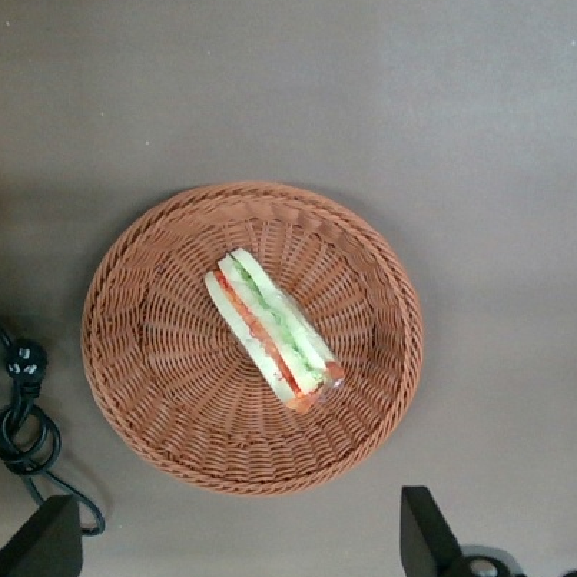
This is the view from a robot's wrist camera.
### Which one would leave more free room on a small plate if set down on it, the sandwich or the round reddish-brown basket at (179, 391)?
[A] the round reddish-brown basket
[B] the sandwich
B

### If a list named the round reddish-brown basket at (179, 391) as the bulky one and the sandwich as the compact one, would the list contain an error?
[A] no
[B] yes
A

